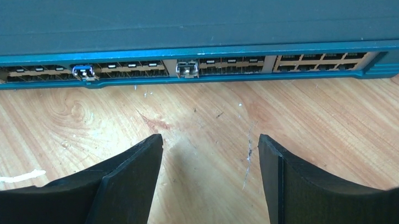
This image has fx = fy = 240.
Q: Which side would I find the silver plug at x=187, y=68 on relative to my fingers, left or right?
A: Left
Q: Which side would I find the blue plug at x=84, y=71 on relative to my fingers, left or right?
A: Left
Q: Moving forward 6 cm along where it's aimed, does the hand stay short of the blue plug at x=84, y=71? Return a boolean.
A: False
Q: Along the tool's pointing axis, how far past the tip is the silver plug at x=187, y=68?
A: 3.6 cm
